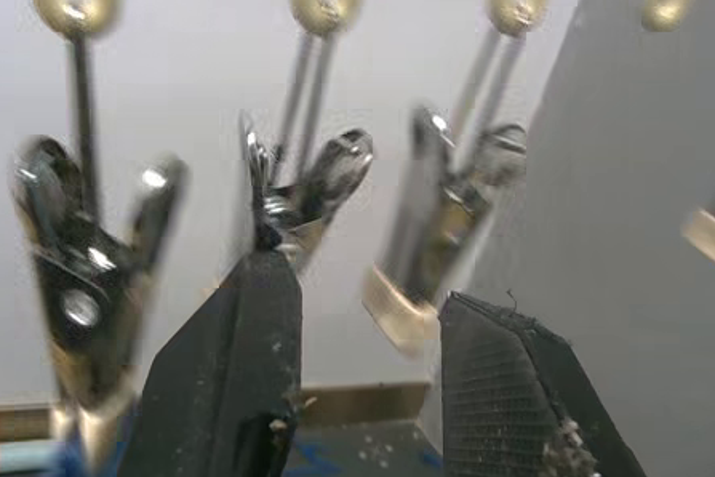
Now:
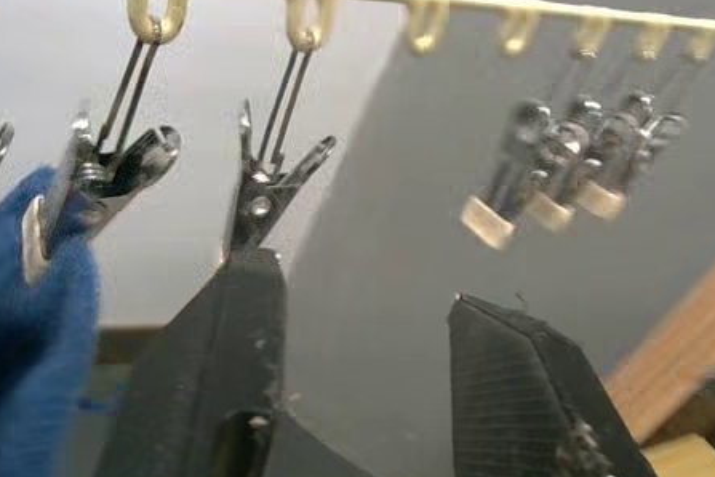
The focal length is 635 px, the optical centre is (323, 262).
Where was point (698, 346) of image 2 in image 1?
out of view
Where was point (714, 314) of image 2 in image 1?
out of view
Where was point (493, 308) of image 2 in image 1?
on the gripper
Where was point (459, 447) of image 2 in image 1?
on the gripper
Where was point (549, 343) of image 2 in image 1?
on the gripper
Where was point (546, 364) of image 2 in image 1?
on the gripper
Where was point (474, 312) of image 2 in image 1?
on the gripper
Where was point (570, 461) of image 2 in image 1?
on the gripper
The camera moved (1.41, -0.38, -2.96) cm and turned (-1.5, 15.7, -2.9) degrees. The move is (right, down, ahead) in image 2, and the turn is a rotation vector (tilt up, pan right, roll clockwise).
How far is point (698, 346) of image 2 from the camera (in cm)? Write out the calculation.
In image 1: out of view, so can't triangulate
Estimated depth ≈ 49.1 cm
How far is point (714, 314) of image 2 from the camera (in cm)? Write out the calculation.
In image 1: out of view, so can't triangulate
Estimated depth ≈ 47.3 cm
